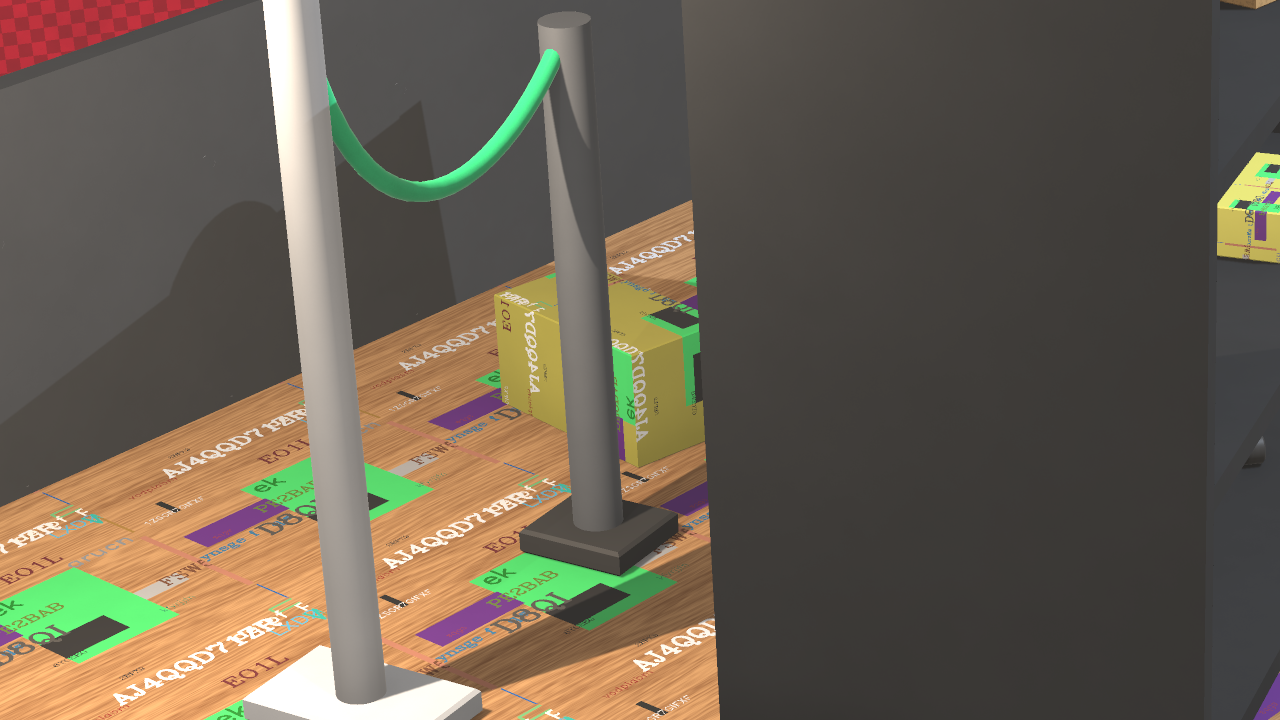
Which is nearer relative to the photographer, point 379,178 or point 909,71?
point 909,71

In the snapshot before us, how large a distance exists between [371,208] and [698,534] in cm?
45.3

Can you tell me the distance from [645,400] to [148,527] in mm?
298

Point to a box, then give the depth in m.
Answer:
(639,365), 2.000 m

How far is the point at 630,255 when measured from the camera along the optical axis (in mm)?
2330

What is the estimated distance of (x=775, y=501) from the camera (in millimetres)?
1669

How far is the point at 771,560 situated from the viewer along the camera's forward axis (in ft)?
5.524

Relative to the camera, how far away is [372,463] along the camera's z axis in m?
2.051

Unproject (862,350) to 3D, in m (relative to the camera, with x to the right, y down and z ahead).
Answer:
(0.105, -0.004, 1.616)

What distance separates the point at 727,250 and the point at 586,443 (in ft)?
0.977

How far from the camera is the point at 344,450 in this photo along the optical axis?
1.696 metres

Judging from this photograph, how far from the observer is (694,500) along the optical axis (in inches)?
77.98

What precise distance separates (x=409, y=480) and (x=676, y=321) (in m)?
0.184

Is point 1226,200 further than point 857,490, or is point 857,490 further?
point 1226,200

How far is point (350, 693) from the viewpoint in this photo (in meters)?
1.751

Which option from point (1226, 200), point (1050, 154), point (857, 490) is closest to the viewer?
point (1050, 154)

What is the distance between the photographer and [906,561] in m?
1.652

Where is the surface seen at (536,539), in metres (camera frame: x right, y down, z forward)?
(-0.058, 0.100, 1.921)
